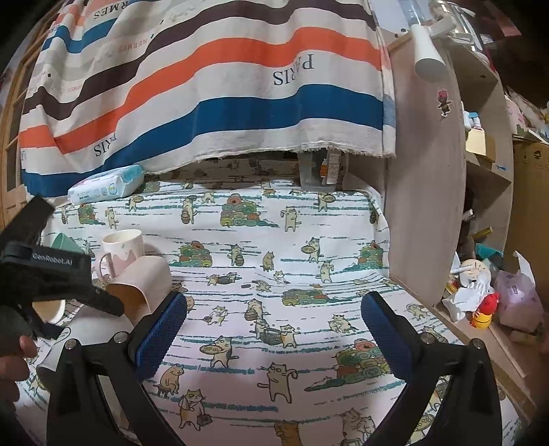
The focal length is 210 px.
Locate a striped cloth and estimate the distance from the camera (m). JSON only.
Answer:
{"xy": [205, 85], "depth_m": 0.303}

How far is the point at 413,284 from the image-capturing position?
1.023 feet

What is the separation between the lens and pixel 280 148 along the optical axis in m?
0.40

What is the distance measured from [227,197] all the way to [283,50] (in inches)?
13.20

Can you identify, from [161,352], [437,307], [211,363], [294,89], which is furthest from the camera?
[294,89]

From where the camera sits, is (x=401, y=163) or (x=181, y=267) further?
(x=181, y=267)

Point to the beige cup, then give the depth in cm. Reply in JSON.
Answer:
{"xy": [144, 284], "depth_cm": 22.2}

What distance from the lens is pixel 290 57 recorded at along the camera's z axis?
31.7 centimetres

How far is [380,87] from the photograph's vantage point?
0.994 feet

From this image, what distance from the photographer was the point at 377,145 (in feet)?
1.11

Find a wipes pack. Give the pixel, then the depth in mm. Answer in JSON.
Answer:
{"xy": [102, 185], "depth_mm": 346}

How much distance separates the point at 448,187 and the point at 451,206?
0.03 m

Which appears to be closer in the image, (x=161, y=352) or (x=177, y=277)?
(x=161, y=352)

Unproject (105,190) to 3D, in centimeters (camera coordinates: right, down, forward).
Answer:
(-37.5, -9.1, 35.0)

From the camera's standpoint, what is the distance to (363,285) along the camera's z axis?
1.207 ft

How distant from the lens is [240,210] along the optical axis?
0.39 m

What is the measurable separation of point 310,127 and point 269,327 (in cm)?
30.7

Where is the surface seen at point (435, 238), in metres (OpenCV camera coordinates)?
(0.259, 0.011, 0.266)

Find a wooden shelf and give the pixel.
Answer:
(480, 171)

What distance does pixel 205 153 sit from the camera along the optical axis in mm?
338

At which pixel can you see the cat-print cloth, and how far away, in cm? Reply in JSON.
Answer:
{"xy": [274, 260], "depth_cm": 42.9}

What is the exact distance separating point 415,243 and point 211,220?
0.38 m
